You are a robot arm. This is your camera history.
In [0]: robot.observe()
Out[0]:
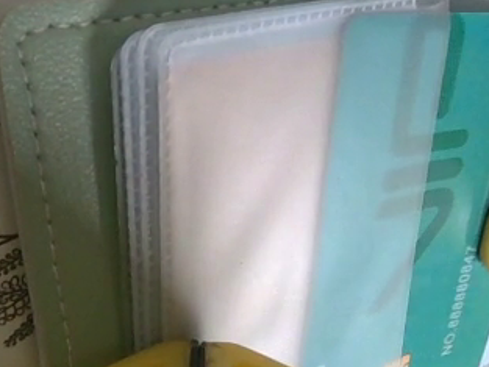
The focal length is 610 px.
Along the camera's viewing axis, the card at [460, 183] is 5 in out.
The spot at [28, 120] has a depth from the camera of 3 in.
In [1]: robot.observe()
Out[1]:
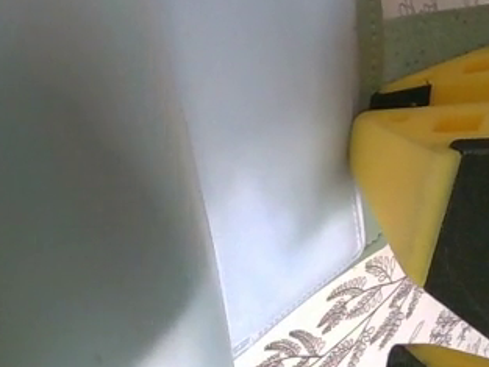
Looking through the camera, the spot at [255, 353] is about 6 in away.
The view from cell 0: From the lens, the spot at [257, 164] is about 4 in away.
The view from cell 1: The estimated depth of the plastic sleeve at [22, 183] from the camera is 3 in.
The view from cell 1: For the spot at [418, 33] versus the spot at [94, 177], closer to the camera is the spot at [94, 177].
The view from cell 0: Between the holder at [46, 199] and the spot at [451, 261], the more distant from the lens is the spot at [451, 261].
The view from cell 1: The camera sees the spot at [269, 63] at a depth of 5 in.
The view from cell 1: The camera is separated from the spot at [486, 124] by 5 in.
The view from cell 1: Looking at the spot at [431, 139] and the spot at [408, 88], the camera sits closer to the spot at [431, 139].
